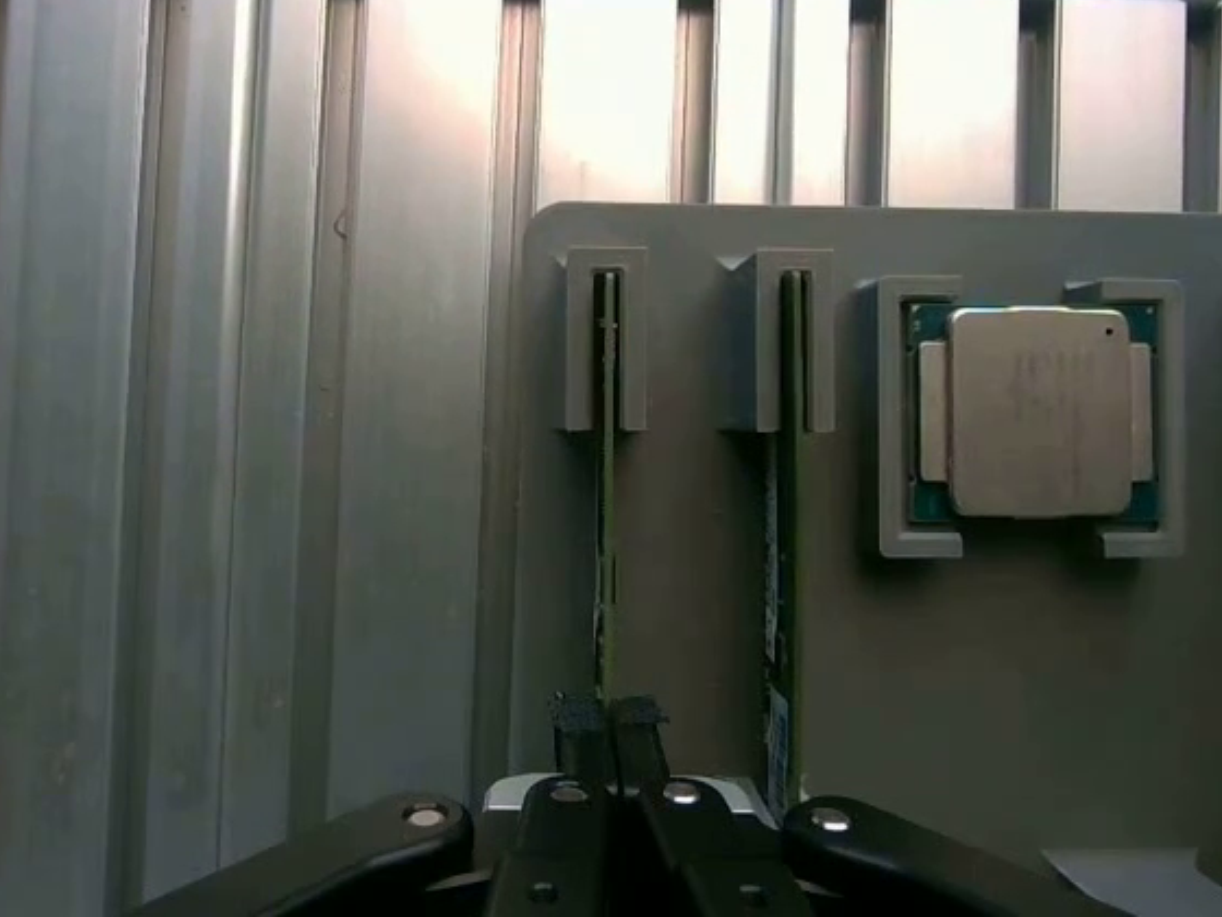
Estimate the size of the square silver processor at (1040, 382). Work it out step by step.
Actual span ≈ 4.3 cm
Edge pixels: (1040, 308), (1040, 518)
Span in pixels = 518 − 308 = 210 px
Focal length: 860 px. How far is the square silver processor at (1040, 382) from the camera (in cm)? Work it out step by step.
Depth = focal length × actual span ÷ span in pixels = 860 × 4.3 ÷ 210 = 17.6 cm
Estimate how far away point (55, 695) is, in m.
0.187
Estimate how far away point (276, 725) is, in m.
0.187
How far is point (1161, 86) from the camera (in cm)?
19.8
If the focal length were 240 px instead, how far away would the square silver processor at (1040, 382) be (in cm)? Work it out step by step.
Depth = focal length × actual span ÷ span in pixels = 240 × 4.3 ÷ 210 = 4.9 cm
